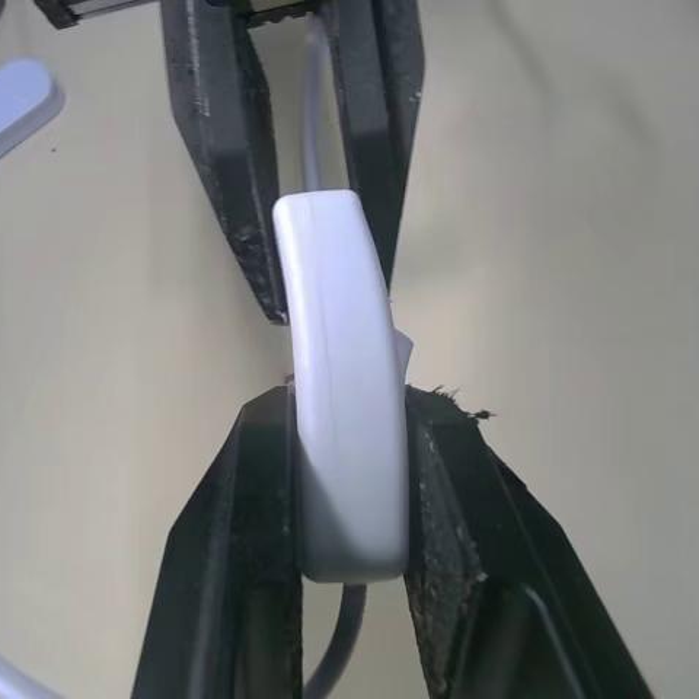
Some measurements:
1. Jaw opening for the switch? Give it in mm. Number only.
14
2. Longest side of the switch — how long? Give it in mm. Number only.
55
